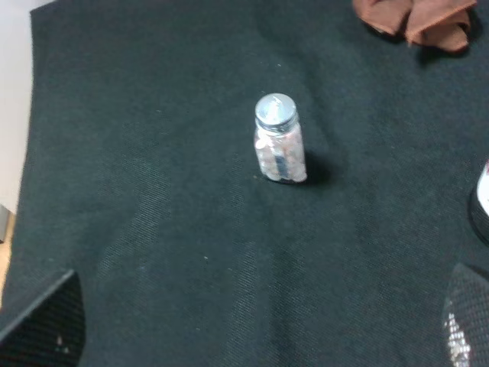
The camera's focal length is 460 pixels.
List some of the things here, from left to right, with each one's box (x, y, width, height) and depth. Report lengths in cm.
1. glass salt shaker: [254, 93, 53, 91]; 36.3 cm
2. brown cloth: [353, 0, 124, 52]; 44.5 cm

